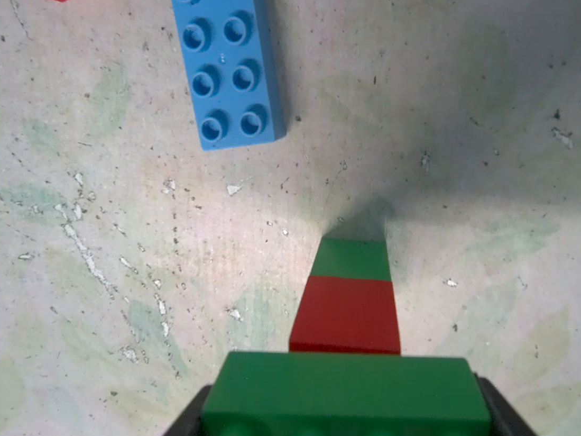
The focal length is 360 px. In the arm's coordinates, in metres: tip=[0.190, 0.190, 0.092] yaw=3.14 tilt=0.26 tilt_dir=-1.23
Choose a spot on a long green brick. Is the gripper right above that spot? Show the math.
Long green brick: pixel (345, 402)
Spot straight below the gripper: (338, 394)
Error right in the image ≈ 0.003 m
Error up in the image ≈ 0.012 m, after correcting for the viewing angle (in raw pixels, the point is below the landing spot)
Image right, in the arm's axes = (cos(yaw), sin(yaw)) = (cos(3.14), sin(3.14)) = (-1.000, 0.002)
Image up, in the arm's axes = (-sin(yaw), cos(yaw)) = (-0.002, -1.000)
Move = error right * image right + error up * image up = 0.003 * (-1.000, 0.002) + 0.012 * (-0.002, -1.000) = (-0.003, -0.012) m
Target = tip + move = (0.190, 0.190) + (-0.003, -0.012) = (0.187, 0.178) m
Length of the move = sqrt((-0.003)^2 + (-0.012)^2) = 0.012 m
Lined up (within 0.02 m)? 0.012 < 0.02, so yes
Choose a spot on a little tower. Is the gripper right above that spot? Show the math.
Little tower: pixel (349, 303)
Spot straight below the gripper: (338, 394)
Error right in the image ≈ 0.001 m
Error up in the image ≈ 0.007 m
Image right, in the arm's axes = (cos(yaw), sin(yaw)) = (cos(3.14), sin(3.14)) = (-1.000, 0.002)
Image up, in the arm's axes = (-sin(yaw), cos(yaw)) = (-0.002, -1.000)
Move = error right * image right + error up * image up = 0.001 * (-1.000, 0.002) + 0.007 * (-0.002, -1.000) = (-0.001, -0.007) m
Target = tip + move = (0.190, 0.190) + (-0.001, -0.007) = (0.189, 0.183) m
Length of the move = sqrt((-0.001)^2 + (-0.007)^2) = 0.007 m
Lined up (within 0.02 m)? 0.007 < 0.02, so yes
